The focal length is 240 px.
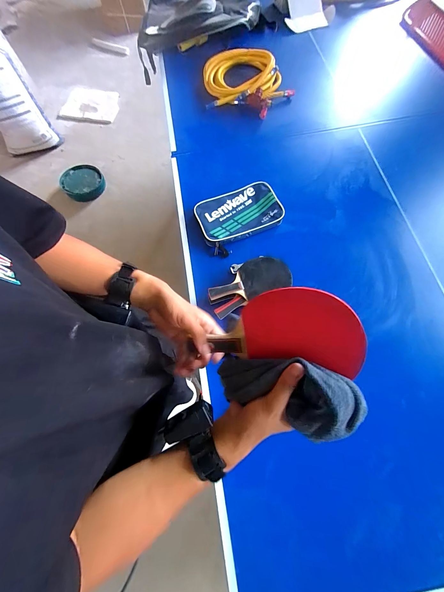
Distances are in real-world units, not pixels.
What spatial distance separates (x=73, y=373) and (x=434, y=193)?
1.53 m

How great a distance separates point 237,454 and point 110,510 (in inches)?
6.62

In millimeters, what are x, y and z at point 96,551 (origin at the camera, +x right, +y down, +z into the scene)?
(-141, 287, 272)

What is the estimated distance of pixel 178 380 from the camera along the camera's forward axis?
522 millimetres

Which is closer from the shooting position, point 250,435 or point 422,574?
point 250,435

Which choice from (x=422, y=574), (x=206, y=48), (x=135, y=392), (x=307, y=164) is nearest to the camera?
(x=135, y=392)

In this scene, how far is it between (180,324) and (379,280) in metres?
0.71

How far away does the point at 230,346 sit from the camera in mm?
373

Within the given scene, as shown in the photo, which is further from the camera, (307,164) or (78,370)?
(307,164)

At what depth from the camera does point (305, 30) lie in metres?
1.32

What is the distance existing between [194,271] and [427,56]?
5.354 feet

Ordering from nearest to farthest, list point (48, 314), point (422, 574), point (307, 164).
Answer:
point (48, 314)
point (422, 574)
point (307, 164)

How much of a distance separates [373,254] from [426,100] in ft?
3.17

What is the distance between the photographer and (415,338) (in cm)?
70.4

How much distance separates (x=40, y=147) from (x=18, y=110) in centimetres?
25.6

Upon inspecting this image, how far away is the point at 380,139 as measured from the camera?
109.9cm

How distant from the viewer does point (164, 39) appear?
123.9 centimetres

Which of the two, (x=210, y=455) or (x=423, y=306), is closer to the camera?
(x=210, y=455)

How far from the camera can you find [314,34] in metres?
1.32

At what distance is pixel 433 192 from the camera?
1118 millimetres

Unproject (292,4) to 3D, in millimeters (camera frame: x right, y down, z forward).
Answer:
(402, -1662, 1381)

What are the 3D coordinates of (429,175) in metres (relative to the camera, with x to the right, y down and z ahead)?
(0.952, -0.555, 1.111)

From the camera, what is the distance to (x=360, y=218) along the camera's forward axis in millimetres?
833
